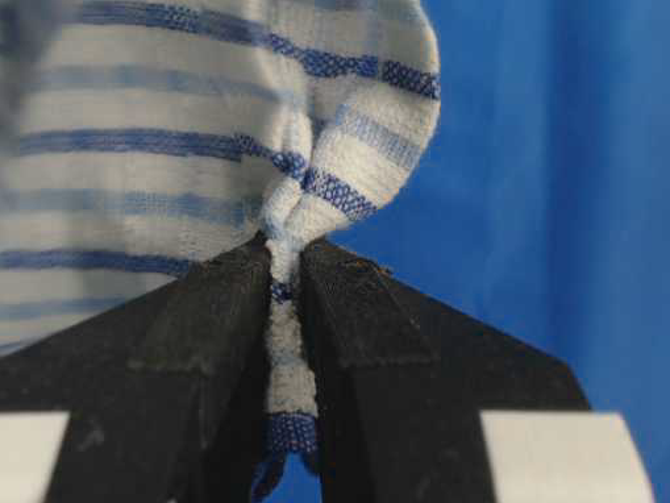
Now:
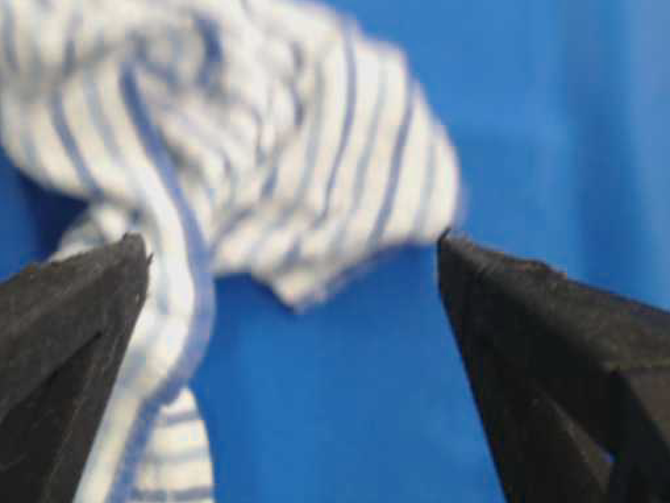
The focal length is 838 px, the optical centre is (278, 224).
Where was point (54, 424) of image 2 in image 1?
on the gripper
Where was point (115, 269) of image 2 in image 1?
on the gripper
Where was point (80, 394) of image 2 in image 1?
on the gripper
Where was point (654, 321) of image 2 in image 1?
on the gripper
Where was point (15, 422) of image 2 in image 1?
on the gripper
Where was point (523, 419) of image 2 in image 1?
on the gripper
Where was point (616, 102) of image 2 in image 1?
out of view
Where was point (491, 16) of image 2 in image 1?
out of view
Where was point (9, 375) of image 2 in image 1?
on the gripper
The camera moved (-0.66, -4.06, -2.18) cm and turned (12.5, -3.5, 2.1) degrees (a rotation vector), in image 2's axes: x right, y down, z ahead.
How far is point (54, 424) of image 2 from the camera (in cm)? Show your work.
Match in image 1: it moves with the camera, so can't triangulate
Estimated depth ≈ 13.2 cm
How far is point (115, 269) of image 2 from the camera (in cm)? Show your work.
Match in image 1: it moves with the camera, so can't triangulate
Estimated depth ≈ 14.5 cm
